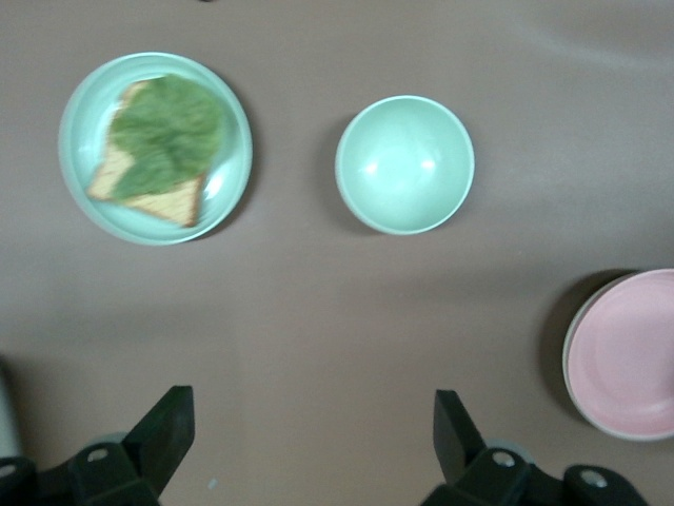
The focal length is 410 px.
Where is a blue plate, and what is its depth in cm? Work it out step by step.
Location: (92, 105)
Endpoints: (155, 53), (155, 244)
Size in pixels = 244 - 53 = 191 px
Actual size: about 20.0 cm
Distance from the camera = focal length * actual size / size in pixels = 410 * 20.0 / 191 = 42.9 cm
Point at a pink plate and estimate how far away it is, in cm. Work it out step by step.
Location: (618, 347)
Endpoints: (618, 279), (618, 435)
Size in pixels = 435 - 279 = 156 px
Actual size: about 17.8 cm
Distance from the camera = focal length * actual size / size in pixels = 410 * 17.8 / 156 = 46.8 cm
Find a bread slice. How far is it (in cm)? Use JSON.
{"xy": [179, 206], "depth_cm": 43.6}
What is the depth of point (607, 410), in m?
0.463
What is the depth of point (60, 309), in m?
0.471
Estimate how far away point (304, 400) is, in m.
0.484
